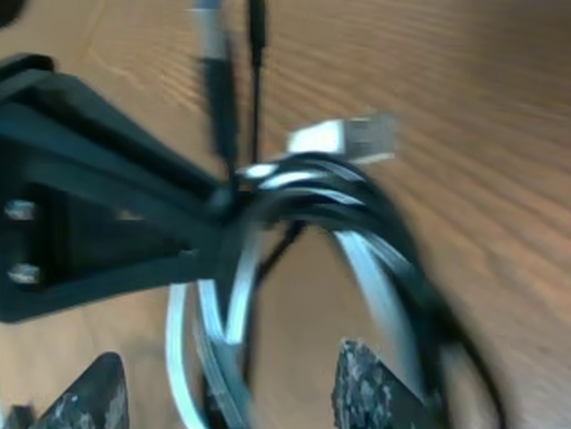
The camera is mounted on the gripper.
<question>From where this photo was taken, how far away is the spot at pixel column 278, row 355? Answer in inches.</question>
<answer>Around 15.6 in.</answer>
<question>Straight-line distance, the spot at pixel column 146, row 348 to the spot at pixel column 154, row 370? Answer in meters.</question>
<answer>Around 0.026 m.</answer>
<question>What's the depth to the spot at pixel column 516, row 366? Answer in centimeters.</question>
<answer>Around 28.6 cm.</answer>
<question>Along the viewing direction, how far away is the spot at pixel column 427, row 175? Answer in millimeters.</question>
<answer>Around 351 mm.</answer>
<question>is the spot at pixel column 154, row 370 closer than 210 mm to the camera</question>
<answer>No.</answer>
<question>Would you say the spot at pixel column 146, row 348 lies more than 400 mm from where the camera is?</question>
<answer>Yes.</answer>
